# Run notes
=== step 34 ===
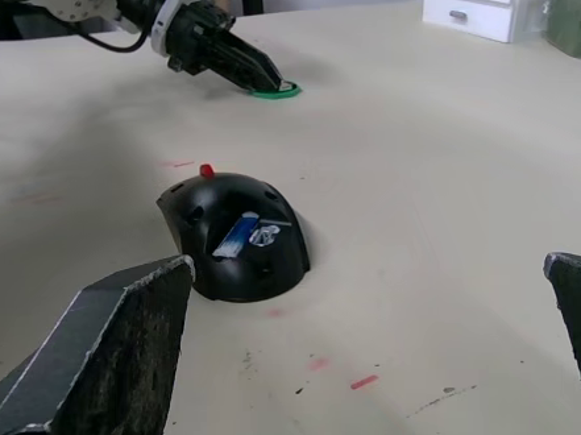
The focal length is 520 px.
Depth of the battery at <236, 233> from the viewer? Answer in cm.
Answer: 24.4 cm
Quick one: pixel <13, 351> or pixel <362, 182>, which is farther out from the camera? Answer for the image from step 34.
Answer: pixel <362, 182>
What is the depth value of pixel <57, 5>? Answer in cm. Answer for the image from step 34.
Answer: 44.5 cm
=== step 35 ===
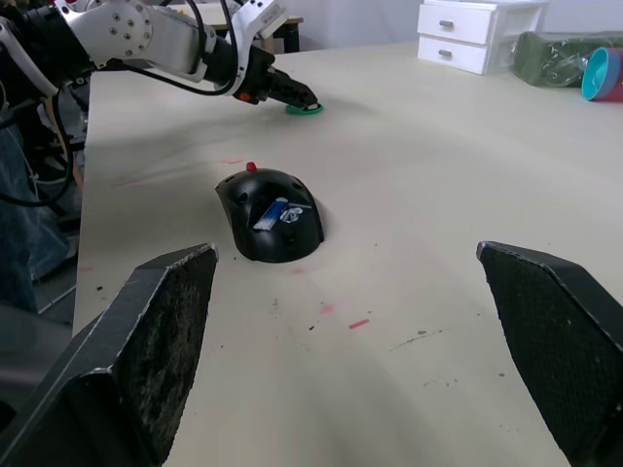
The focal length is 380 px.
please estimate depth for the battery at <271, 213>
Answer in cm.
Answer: 24.8 cm
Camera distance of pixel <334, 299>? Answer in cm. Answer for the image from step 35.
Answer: 22.0 cm
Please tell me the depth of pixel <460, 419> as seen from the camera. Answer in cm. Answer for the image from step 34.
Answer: 17.9 cm
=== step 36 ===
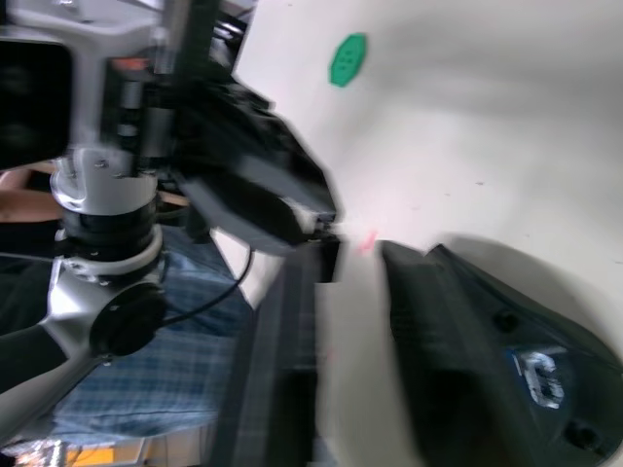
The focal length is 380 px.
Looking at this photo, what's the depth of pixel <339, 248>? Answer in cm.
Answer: 11.5 cm
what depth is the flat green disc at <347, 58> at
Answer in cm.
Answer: 33.6 cm
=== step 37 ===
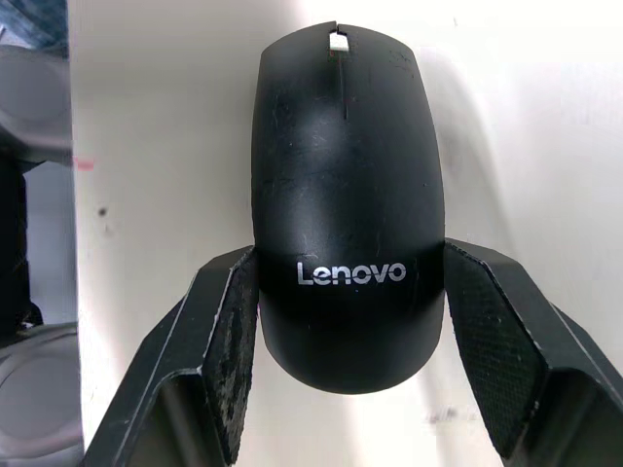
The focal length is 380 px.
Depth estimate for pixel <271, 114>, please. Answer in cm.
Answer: 10.3 cm
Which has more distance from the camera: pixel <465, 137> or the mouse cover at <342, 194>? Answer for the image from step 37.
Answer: pixel <465, 137>
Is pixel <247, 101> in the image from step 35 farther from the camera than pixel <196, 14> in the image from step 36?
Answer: yes
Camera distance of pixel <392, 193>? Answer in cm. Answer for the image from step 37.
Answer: 9.2 cm
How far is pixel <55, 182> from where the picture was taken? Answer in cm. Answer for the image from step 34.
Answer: 35.5 cm
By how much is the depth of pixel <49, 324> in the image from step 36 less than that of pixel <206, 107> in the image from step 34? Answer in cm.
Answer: 19.3 cm
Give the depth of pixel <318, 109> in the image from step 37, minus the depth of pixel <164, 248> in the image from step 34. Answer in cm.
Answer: -18.8 cm
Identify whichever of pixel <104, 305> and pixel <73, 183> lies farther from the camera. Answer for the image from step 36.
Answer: pixel <104, 305>
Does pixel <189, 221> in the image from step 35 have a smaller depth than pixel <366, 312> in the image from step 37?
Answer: no
